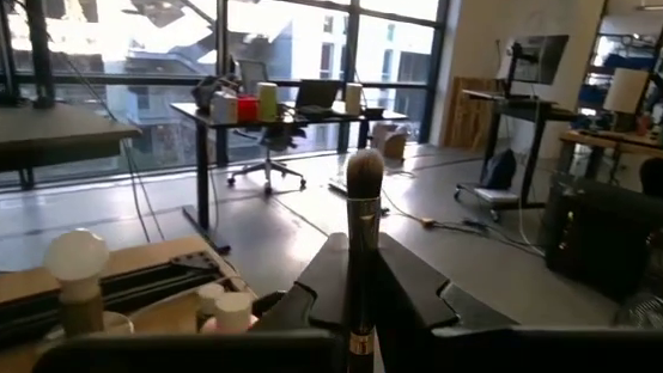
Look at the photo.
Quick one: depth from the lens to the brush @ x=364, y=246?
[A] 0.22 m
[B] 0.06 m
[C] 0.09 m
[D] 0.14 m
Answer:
C
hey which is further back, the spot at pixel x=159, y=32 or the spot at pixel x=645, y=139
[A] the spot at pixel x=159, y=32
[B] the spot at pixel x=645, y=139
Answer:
A
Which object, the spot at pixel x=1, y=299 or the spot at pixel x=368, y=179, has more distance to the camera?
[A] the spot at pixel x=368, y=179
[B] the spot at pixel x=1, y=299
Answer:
B
